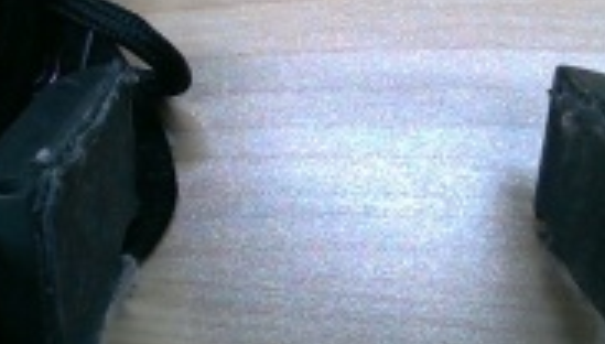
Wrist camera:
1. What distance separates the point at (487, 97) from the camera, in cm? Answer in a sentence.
From the viewpoint of this photo, the point at (487, 97) is 12.2 cm away.
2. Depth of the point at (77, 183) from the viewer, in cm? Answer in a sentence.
Measured from the camera, the point at (77, 183) is 7.2 cm away.
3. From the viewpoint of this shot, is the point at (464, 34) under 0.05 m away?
No.
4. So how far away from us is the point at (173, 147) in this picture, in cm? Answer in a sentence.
The z-distance from the camera to the point at (173, 147) is 12.0 cm.
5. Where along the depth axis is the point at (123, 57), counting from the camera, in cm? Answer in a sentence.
From the viewpoint of this photo, the point at (123, 57) is 11.7 cm away.
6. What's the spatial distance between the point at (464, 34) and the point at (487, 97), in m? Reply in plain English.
Straight-line distance, the point at (464, 34) to the point at (487, 97): 0.013 m.
